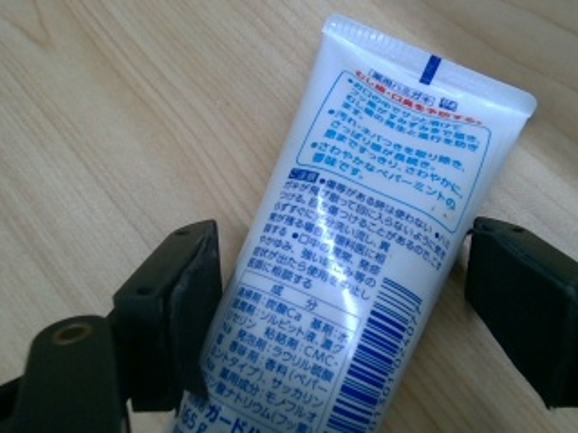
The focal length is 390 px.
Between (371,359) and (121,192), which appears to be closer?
(371,359)

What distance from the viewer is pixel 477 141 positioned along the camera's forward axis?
97 mm

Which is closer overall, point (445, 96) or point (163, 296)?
point (163, 296)

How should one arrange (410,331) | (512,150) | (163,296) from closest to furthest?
(163,296)
(410,331)
(512,150)

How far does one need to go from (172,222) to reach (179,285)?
50 mm

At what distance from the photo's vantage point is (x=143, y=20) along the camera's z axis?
0.413 ft

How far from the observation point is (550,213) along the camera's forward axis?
104mm

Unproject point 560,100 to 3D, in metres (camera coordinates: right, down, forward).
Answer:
(0.079, -0.034, 0.109)

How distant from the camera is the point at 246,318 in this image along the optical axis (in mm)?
83

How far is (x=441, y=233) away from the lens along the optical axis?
0.290 ft

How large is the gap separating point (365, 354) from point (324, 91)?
2.54 inches

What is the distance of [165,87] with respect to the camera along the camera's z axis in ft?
0.398

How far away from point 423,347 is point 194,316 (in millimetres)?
62

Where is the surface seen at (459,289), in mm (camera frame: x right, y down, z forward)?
(46, 20, 103)

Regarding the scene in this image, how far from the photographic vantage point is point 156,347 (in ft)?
0.208

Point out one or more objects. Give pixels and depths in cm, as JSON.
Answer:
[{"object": "white toothpaste tube", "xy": [382, 181], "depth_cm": 8.9}]

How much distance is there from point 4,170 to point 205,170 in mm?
61

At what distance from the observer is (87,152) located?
0.120m
